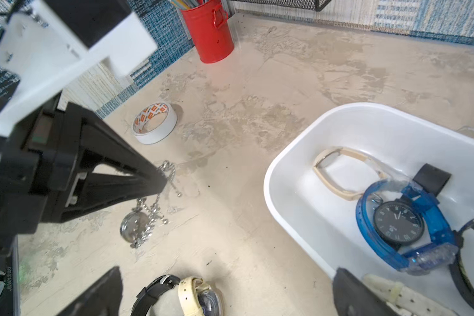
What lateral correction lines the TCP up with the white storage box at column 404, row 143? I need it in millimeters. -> Right: 189mm.
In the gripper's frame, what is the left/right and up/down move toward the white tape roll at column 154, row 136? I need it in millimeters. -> Left: 145mm, down: 56mm.
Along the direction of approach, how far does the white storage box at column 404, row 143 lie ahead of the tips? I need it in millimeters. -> Approximately 154mm.
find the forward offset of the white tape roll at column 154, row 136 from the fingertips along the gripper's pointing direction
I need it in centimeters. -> Approximately 32.6cm.
